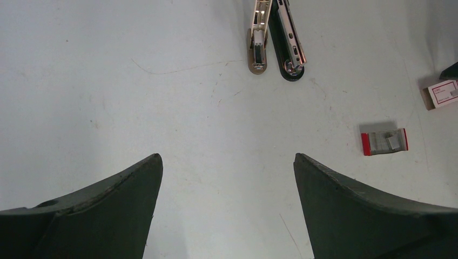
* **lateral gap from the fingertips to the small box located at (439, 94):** Right 35.6 cm
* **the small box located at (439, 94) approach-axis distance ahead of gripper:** 21.1 cm
